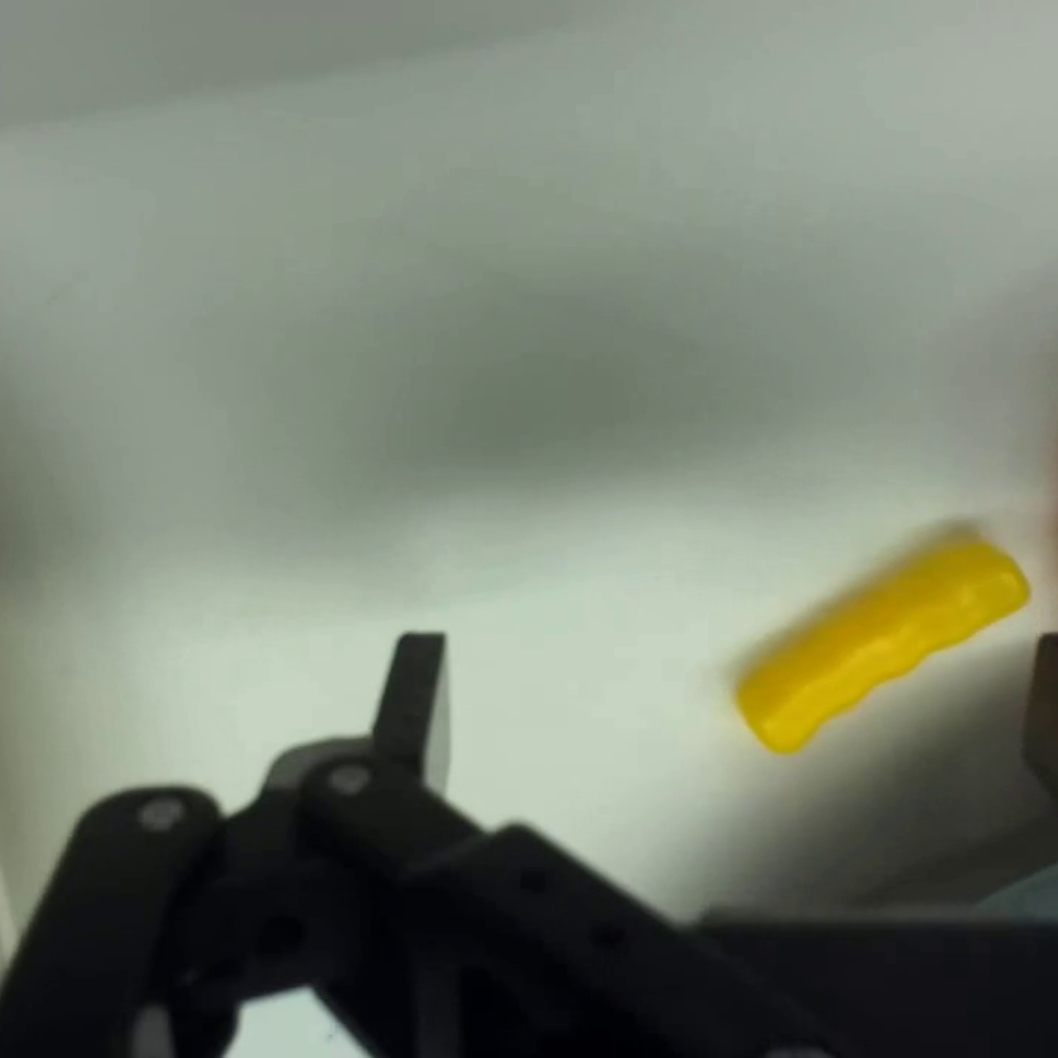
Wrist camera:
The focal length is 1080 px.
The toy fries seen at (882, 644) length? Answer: around 5.3 cm
